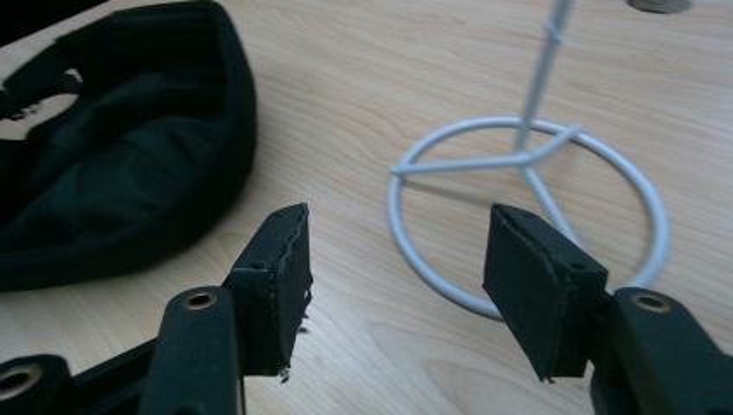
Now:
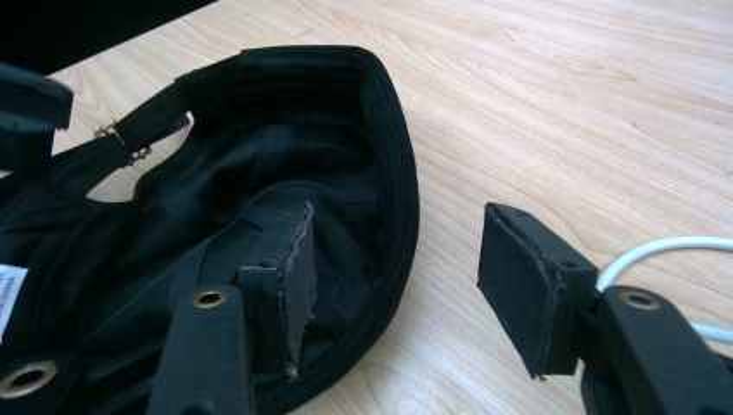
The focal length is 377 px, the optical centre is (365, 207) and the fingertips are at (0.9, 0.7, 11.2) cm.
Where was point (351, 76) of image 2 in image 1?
[207, 27]
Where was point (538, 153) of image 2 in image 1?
[378, 80]
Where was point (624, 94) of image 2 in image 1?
[453, 33]
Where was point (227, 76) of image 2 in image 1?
[104, 35]
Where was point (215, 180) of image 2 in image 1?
[95, 117]
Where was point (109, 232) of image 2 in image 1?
[3, 164]
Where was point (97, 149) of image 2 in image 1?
out of view
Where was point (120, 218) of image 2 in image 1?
[11, 155]
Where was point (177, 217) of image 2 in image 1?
[62, 148]
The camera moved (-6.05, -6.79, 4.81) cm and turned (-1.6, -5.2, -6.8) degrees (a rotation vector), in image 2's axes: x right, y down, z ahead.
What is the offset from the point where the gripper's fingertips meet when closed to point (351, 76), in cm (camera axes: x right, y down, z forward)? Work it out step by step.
In image 1: (207, 27)
Lens distortion: small
Corrected for the turn = (207, 27) rotated by (1.6, 5.2, 6.8) degrees = (266, 4)
Shift in x = 266 − 351 = -85 px
Pixels from centre = 266 − 365 = -99 px
Depth = (focal length × move right − pixels from centre × move ahead) / shift = (377 × (-6.05) − (-99) × 4.81) / (-85) = (-2280.85 − (-476.19)) / (-85) = -1804.66 / (-85) = 21.2 cm
Right of the camera = (x − centre x) × depth / focal length = (351 − 365) × 21.2 / 377 = -0.8 cm
Down from the camera = (y − centre y) × depth / focal length = (76 − 207) × 21.2 / 377 = -7.4 cm
From the fingertips = (right, down, depth) − fingertips = (-0.8, -7.4, 21.2) − (0.9, 0.7, 11.2) = (-1.7, -8.1, 10.0) cm
Between the fingers? no
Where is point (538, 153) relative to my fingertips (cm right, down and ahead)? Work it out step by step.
In image 1: (378, 80)
Lens distortion: small
Corrected for the turn = (378, 80) rotated by (1.6, 5.2, 6.8) degrees = (429, 71)
Shift in x = 429 − 538 = -109 px
Pixels from centre = 429 − 365 = 64 px
Depth = (focal length × move right − pixels from centre × move ahead) / shift = (377 × (-6.05) − 64 × 4.81) / (-109) = (-2280.85 − 307.84) / (-109) = -2588.69 / (-109) = 23.7 cm
Right of the camera = (x − centre x) × depth / focal length = (538 − 365) × 23.7 / 377 = 10.9 cm
Down from the camera = (y − centre y) × depth / focal length = (153 − 207) × 23.7 / 377 = -3.4 cm
From the fingertips = (right, down, depth) − fingertips = (10.9, -3.4, 23.7) − (0.9, 0.7, 11.2) = (10.0, -4.1, 12.5) cm
Between the fingers? no
